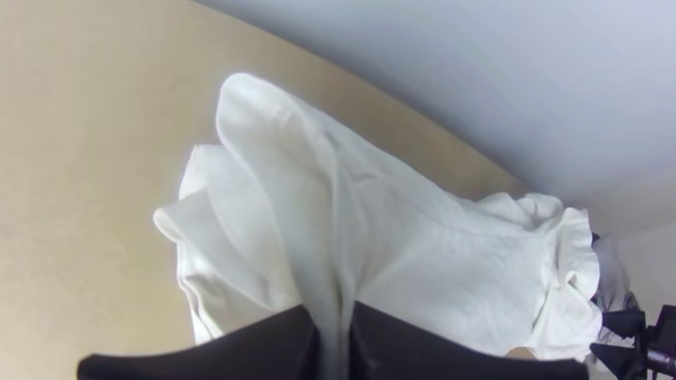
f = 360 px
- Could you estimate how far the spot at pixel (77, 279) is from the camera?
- Approximately 13.8 cm.
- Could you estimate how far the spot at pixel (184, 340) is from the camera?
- Approximately 16.5 cm.
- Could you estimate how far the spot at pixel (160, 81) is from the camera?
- Approximately 20.2 cm.
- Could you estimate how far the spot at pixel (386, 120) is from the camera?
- Approximately 34.8 cm.
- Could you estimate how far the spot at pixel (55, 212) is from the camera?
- Approximately 13.9 cm.
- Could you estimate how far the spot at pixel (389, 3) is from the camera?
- Approximately 38.1 cm.
